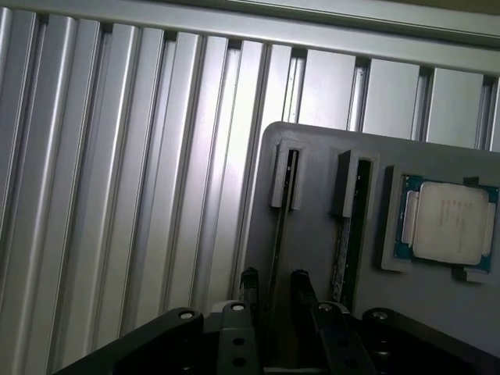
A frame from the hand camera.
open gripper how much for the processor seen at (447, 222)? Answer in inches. Approx. 2.0 in
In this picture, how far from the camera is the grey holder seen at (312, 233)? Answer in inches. Approx. 7.0 in
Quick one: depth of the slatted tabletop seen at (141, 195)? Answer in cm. Approx. 18.5 cm
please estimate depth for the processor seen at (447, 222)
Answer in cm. Approx. 16.3 cm
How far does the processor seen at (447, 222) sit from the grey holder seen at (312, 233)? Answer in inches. Approx. 2.8 in
